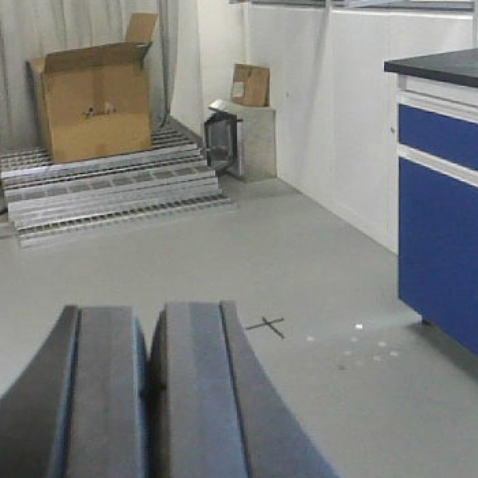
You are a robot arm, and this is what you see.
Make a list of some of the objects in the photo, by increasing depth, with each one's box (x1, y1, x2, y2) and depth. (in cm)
- metal step platform: [1, 125, 236, 245]; 296.5 cm
- large cardboard box: [29, 14, 157, 163]; 315.8 cm
- small cardboard box: [230, 64, 270, 108]; 332.2 cm

